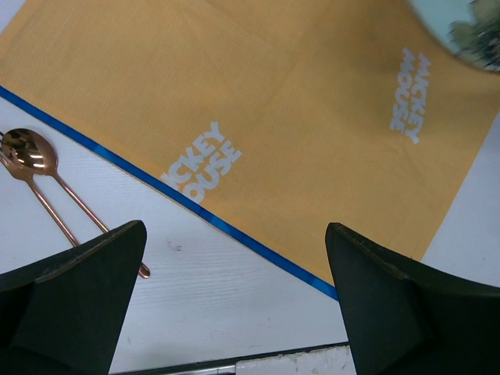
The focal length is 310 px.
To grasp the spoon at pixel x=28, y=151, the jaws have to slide left.
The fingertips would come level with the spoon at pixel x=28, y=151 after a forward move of 0.143 metres.
